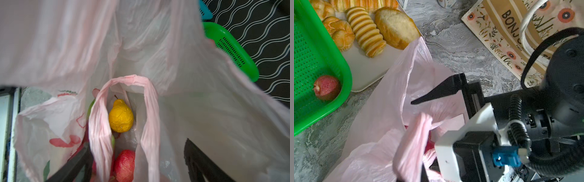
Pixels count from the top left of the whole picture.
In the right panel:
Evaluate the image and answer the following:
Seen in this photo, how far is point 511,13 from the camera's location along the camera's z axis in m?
0.497

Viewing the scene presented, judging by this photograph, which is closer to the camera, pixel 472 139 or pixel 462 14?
pixel 472 139

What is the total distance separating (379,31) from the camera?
464mm

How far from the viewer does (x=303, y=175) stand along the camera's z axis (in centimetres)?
35.6

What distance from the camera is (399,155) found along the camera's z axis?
0.272 feet

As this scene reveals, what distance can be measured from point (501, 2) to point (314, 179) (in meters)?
0.620

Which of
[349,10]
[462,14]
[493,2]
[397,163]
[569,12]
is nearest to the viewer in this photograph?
[397,163]

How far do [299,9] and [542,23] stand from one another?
0.592 metres

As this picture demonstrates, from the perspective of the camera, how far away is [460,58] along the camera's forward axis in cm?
57.7

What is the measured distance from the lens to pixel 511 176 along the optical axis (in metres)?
0.542

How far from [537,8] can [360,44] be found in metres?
0.430

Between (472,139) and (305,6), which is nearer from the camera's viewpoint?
(472,139)

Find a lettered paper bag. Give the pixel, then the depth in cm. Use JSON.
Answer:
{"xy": [506, 17], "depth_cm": 51.1}

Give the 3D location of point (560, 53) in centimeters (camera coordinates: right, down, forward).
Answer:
(9.7, -3.0, 15.4)

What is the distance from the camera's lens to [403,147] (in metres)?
0.085

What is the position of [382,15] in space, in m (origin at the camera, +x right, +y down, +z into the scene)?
(-0.162, -0.199, 0.457)

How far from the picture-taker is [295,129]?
28.9 cm

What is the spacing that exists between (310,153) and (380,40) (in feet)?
0.973
